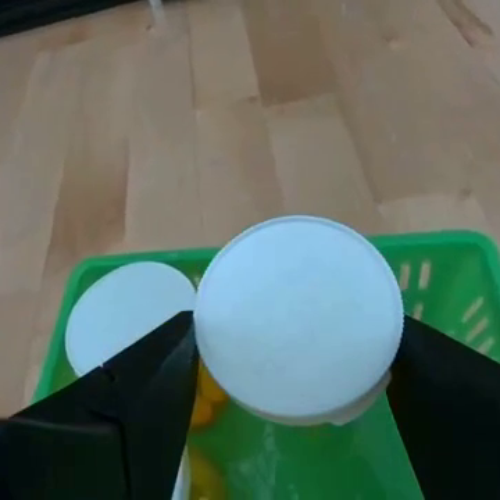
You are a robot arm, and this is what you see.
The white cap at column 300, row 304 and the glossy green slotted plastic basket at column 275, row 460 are 10 centimetres apart.
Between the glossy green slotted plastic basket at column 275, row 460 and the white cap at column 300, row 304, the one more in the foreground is the white cap.
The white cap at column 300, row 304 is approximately 4 centimetres in width.
